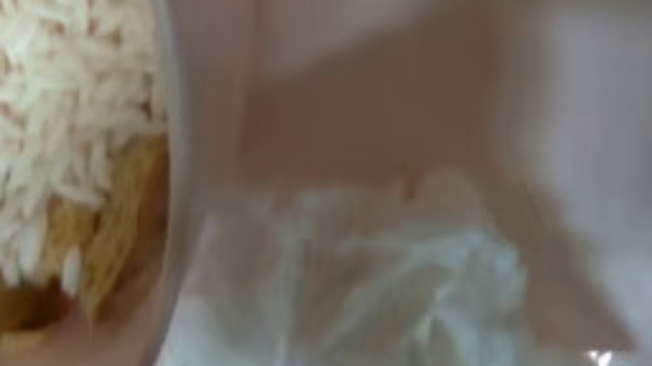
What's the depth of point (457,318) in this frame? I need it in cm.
The camera sees point (457,318) at a depth of 10.0 centimetres.
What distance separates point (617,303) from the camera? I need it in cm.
The photo places point (617,303) at a depth of 11.2 centimetres.
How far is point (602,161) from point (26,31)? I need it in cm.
Point (602,161) and point (26,31) sit about 7.2 centimetres from each other.
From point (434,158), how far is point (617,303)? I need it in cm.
Going straight from point (434,158) to point (617,303) covers 3.3 centimetres.
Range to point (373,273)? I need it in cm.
The range from the camera to point (373,273) is 9.8 centimetres.
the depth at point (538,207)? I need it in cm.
The range from the camera to point (538,207) is 11.0 centimetres.
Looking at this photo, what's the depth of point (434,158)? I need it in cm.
The scene depth at point (434,158) is 11.2 centimetres.
